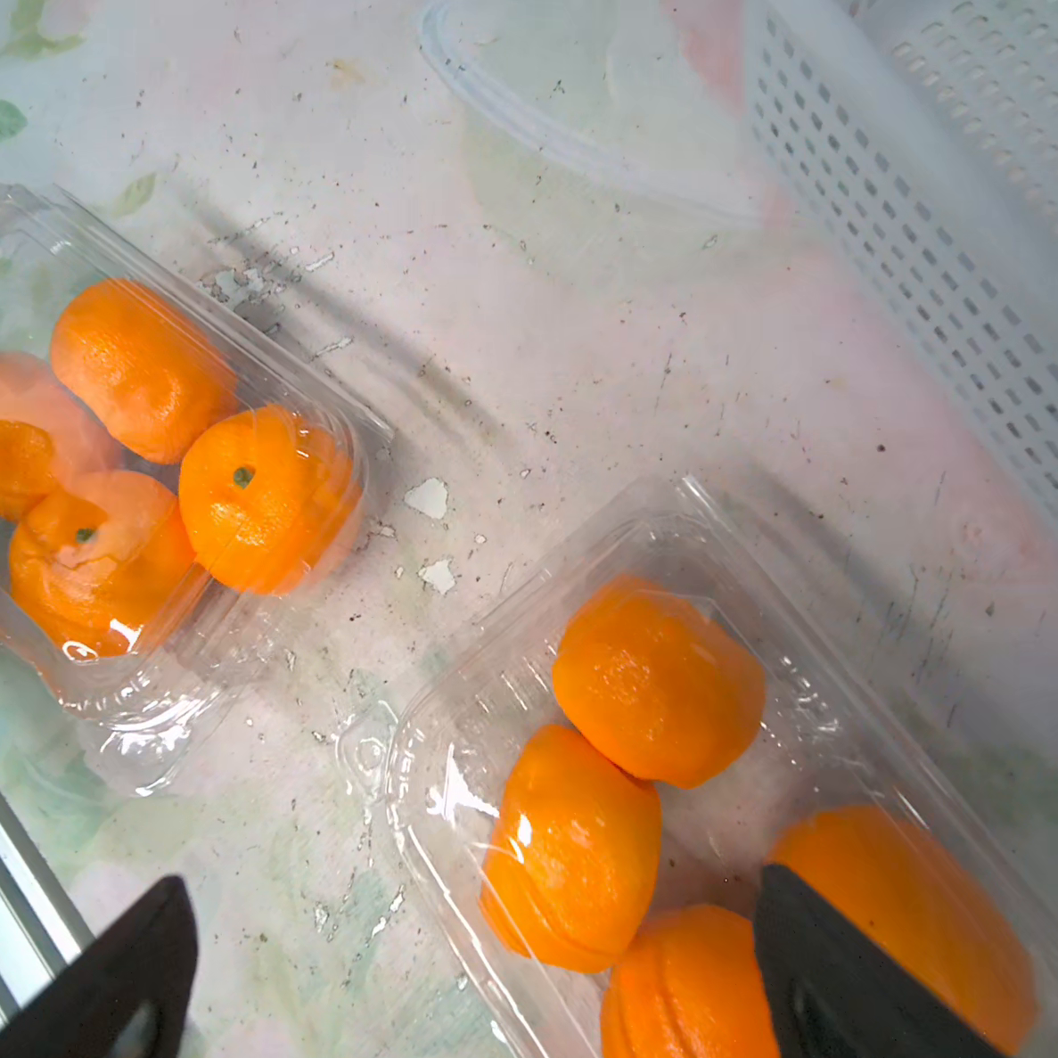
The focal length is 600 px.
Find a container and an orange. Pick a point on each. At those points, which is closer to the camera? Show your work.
Container: pixel (24, 254), depth ≈ 35.2 cm
Orange: pixel (660, 684), depth ≈ 19.4 cm
Compare the depths: 19.4 < 35.2
Answer: orange
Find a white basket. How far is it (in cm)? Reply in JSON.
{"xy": [1046, 161], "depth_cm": 27.3}
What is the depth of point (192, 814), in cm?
28.3
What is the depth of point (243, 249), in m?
0.332
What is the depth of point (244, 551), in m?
0.238
